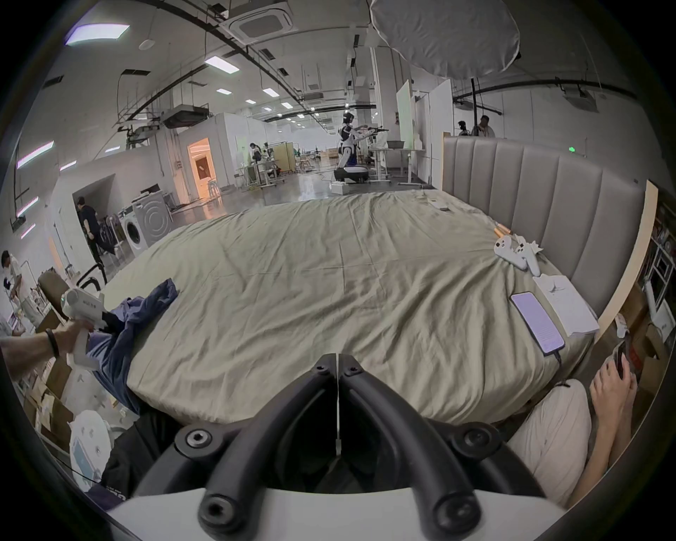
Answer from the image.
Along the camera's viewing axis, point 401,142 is 3243mm out.
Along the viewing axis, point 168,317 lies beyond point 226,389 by 137mm.
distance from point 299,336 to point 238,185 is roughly 7268mm
